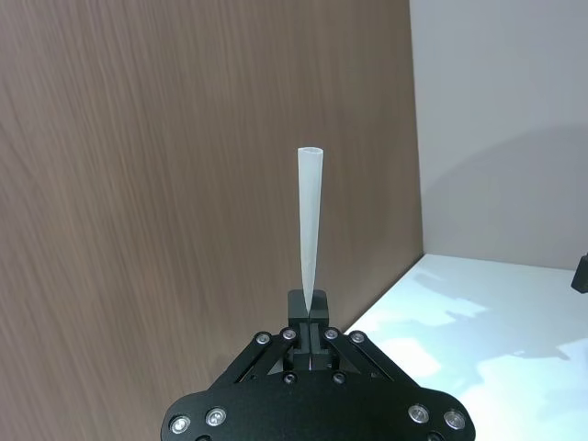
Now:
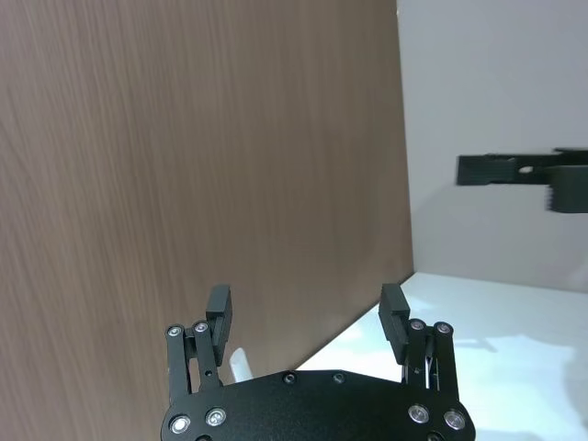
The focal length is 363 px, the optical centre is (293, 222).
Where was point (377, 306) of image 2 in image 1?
[389, 291]
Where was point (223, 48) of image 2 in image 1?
[234, 28]
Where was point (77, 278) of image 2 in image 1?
[94, 289]
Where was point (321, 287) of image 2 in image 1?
[336, 276]
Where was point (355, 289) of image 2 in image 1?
[368, 276]
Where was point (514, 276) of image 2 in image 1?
[527, 257]
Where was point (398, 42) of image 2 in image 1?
[409, 14]
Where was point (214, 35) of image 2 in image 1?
[224, 14]
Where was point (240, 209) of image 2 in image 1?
[256, 203]
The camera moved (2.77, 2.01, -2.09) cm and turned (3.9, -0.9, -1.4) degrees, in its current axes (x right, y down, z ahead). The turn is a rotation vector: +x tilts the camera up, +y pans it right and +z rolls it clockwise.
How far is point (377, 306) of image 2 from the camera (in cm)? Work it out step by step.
Same point in image 1: (389, 291)
Lens distortion: small
With the camera's turn undone = (389, 291) rotated by (-3.9, 0.9, 1.4) degrees = (395, 320)
Parallax in x = 395 - 377 = 18 px
Pixels from centre = 395 - 293 = 102 px
Depth = (focal length * move right - pixels from centre * move ahead) / parallax = (363 * 2.77 - 102 * (-2.09)) / 18 = (1005.51 - (-213.18)) / 18 = 1218.69 / 18 = 67.7 cm
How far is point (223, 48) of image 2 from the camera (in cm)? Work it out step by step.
Same point in image 1: (234, 28)
Lens distortion: small
With the camera's turn undone = (234, 28) rotated by (-3.9, 0.9, 1.4) degrees = (246, 58)
Parallax in x = 246 - 223 = 23 px
Pixels from centre = 246 - 293 = -47 px
Depth = (focal length * move right - pixels from centre * move ahead) / parallax = (363 * 2.77 - (-47) * (-2.09)) / 23 = (1005.51 - 98.23) / 23 = 907.28 / 23 = 39.4 cm
